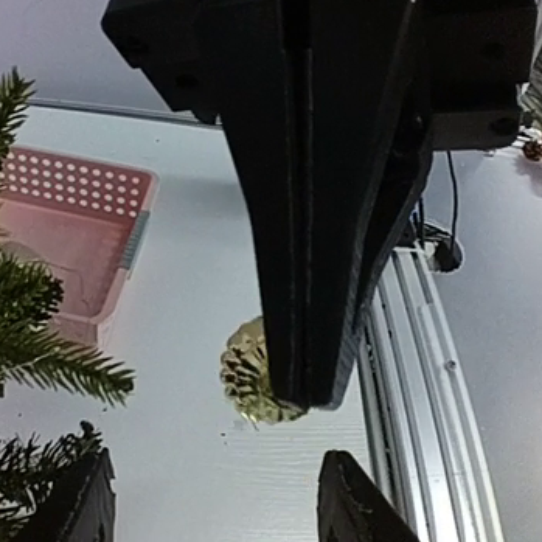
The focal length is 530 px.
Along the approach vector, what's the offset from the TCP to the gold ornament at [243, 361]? 1.7 cm or so.
